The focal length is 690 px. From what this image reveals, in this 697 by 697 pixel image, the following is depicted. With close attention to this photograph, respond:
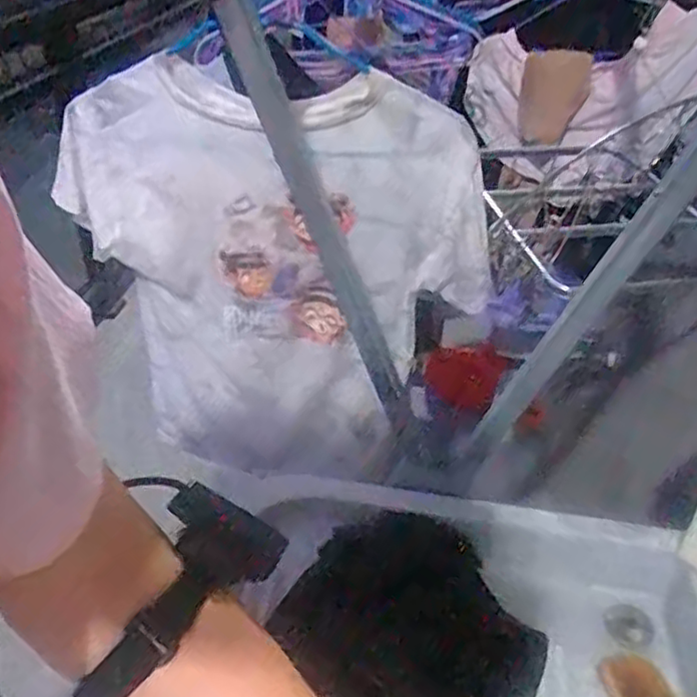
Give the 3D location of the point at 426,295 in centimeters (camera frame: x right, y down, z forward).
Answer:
(9.5, -6.4, 83.8)

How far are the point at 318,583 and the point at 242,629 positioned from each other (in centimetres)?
34.1

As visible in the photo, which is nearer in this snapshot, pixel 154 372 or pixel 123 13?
pixel 123 13

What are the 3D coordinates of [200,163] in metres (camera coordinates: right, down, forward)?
(-0.166, -0.208, 0.773)

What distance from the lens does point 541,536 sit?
0.736 meters

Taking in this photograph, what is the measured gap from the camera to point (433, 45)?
1.461 metres

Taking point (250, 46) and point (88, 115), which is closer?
point (250, 46)

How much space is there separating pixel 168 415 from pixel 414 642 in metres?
0.527

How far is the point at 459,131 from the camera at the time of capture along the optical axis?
0.734 metres

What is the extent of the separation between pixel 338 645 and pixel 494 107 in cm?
133.5

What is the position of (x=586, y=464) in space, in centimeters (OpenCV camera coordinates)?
(38.7, 18.8, 111.8)

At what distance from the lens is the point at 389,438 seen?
943mm

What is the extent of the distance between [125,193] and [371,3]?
118.2cm

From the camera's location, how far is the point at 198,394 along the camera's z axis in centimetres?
98.0

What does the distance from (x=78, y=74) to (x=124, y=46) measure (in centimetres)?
6.6

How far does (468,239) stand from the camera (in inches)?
30.84

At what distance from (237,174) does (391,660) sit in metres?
0.533

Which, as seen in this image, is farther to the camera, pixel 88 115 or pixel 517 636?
pixel 88 115

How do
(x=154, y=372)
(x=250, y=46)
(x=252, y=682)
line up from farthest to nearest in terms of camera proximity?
(x=154, y=372)
(x=250, y=46)
(x=252, y=682)

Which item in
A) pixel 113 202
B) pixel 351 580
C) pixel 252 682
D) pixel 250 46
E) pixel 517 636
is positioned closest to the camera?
pixel 252 682

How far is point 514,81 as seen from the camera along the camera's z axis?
163.2 centimetres

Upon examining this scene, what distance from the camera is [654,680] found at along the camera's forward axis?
24.78 inches

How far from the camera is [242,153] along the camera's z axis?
29.73 inches
